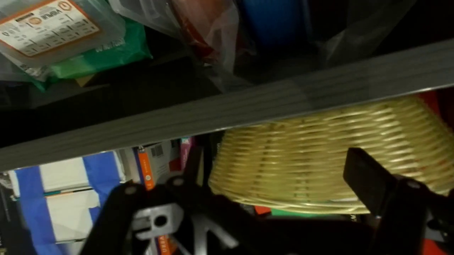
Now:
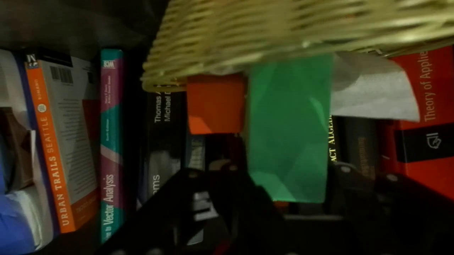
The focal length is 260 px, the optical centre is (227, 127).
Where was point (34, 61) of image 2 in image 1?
[143, 148]
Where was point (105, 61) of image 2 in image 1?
[183, 139]
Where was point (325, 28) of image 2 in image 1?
[299, 199]
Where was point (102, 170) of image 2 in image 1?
hidden
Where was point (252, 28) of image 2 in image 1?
[264, 187]
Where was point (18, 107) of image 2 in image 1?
[136, 178]
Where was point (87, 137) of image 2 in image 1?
hidden
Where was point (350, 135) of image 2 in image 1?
hidden
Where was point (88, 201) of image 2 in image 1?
hidden
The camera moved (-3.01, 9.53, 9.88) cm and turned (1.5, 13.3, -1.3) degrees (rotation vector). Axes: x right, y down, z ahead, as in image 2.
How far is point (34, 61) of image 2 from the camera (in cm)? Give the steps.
Match in image 1: (143, 148)
Lens distortion: small
Without the rotation = (143, 148) rotated by (-1.5, -13.3, 1.3) degrees = (69, 155)
Shift in y = 155 - 61 = 94 px
Pixels from centre = 155 - 127 = 28 px
Depth = (focal length * move down - pixels from centre * move ahead) / shift = (260 * 9.53 - 28 * 9.88) / 94 = (2477.8 - 276.64) / 94 = 2201.16 / 94 = 23.4 cm
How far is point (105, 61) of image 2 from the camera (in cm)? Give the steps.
Match in image 1: (183, 139)
Lens distortion: small
Without the rotation = (183, 139) rotated by (-1.5, -13.3, 1.3) degrees = (117, 145)
Shift in y = 145 - 61 = 84 px
Pixels from centre = 145 - 127 = 18 px
Depth = (focal length * move down - pixels from centre * move ahead) / shift = (260 * 9.53 - 18 * 9.88) / 84 = (2477.8 - 177.84) / 84 = 2299.96 / 84 = 27.4 cm
